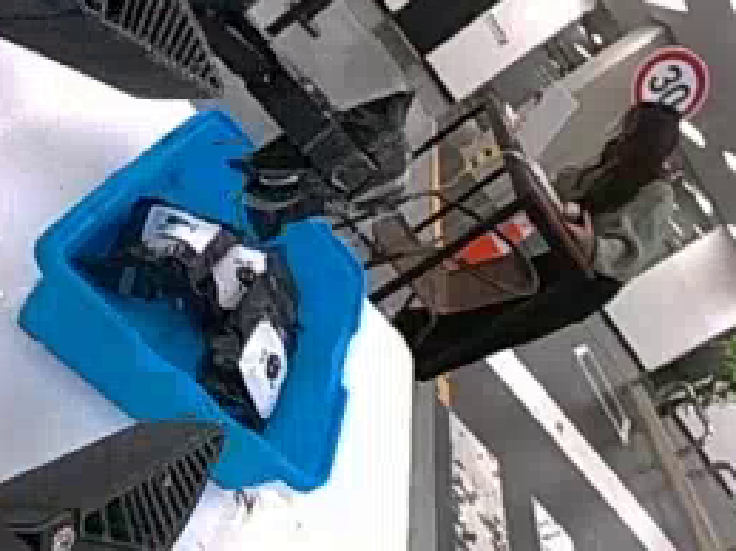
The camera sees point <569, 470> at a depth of 3.546 m.
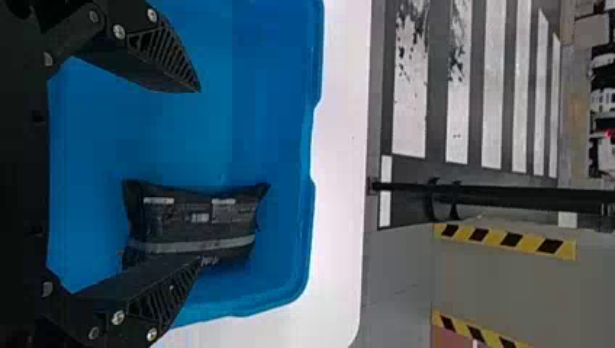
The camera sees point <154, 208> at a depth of 0.255 m.
